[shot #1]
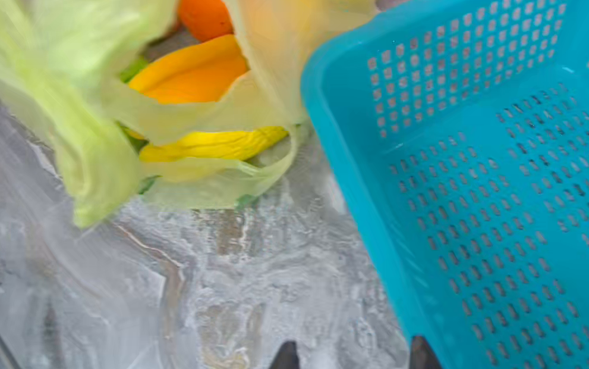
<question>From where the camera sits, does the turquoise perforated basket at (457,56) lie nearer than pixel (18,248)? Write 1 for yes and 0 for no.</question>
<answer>1</answer>
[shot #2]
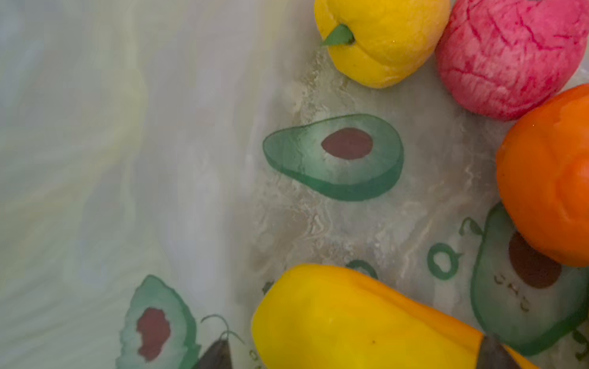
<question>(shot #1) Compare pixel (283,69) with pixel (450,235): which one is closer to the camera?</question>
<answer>pixel (283,69)</answer>
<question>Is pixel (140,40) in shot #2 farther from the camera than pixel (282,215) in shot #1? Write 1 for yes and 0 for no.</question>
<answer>0</answer>
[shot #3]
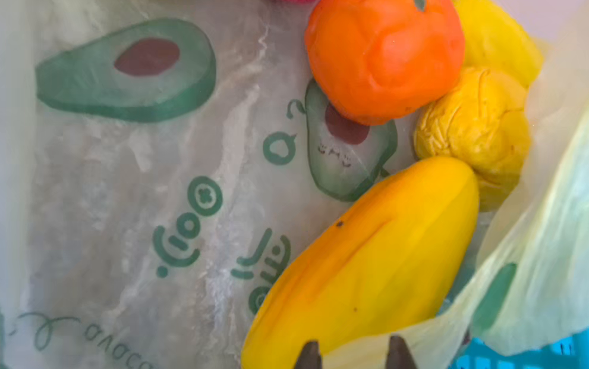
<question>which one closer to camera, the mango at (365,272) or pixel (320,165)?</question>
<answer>the mango at (365,272)</answer>
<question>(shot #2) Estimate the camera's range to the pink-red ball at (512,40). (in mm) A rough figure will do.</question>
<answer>156 millimetres</answer>
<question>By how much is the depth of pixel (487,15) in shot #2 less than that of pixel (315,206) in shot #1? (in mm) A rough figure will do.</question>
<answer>160 millimetres</answer>
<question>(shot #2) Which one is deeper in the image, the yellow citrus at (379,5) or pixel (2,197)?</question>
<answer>pixel (2,197)</answer>
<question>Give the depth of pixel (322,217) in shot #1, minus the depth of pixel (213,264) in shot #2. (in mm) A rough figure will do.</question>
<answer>140 millimetres</answer>
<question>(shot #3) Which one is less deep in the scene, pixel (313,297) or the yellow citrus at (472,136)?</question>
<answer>pixel (313,297)</answer>
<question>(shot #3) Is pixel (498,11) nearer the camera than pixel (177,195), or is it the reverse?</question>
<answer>pixel (177,195)</answer>
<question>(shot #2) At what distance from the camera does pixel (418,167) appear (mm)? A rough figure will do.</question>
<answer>194 millimetres</answer>
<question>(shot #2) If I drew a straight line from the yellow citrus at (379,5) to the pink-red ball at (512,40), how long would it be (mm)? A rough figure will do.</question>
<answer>59 millimetres</answer>
